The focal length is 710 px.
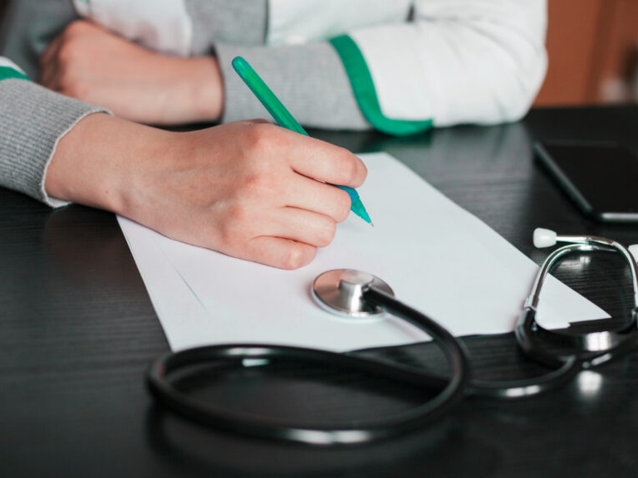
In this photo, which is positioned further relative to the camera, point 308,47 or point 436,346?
point 308,47

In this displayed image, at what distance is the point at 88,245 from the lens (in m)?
0.46

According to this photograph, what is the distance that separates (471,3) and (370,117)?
7.9 inches

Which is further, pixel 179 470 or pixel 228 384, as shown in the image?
pixel 228 384

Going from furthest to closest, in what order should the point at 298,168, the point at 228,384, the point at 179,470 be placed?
the point at 298,168
the point at 228,384
the point at 179,470

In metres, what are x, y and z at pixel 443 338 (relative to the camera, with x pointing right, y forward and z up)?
(0.06, 0.33, -0.05)

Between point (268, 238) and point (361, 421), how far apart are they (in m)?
0.17

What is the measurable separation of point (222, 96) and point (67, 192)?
8.9 inches

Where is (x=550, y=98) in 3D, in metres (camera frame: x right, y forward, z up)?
(0.58, 1.78, 0.35)

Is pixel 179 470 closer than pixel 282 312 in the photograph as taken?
Yes

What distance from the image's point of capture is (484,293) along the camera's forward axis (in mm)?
419

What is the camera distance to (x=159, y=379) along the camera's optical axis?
30 centimetres

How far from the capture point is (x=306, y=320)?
1.24ft

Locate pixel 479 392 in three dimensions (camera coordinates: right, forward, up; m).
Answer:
(0.07, 0.32, -0.07)

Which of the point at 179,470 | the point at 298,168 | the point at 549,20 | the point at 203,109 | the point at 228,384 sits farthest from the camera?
the point at 549,20

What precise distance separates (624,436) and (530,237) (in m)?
0.22

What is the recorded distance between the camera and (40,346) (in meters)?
0.35

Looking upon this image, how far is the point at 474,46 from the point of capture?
75 centimetres

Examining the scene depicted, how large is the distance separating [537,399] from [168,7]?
22.4 inches

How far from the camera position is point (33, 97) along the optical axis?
1.79 ft

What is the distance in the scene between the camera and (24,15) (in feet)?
2.55

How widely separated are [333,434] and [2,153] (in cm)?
37

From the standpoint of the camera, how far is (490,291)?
421 millimetres
